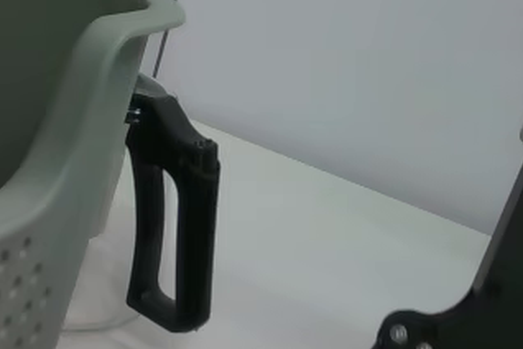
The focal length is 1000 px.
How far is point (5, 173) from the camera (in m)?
0.31
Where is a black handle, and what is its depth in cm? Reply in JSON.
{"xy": [165, 144], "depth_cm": 45.4}
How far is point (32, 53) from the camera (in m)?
0.30
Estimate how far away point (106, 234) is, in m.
0.59
